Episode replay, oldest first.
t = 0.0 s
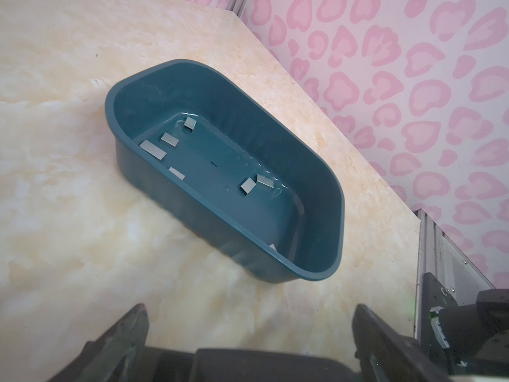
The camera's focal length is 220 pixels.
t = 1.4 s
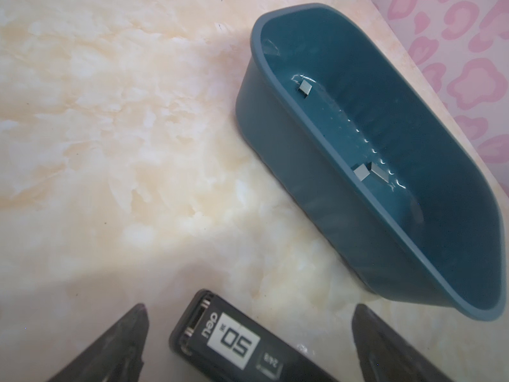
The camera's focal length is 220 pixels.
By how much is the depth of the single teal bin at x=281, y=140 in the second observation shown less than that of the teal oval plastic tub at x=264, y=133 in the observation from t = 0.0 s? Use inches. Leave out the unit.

5.4

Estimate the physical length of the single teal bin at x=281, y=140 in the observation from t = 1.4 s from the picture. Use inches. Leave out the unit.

9.1

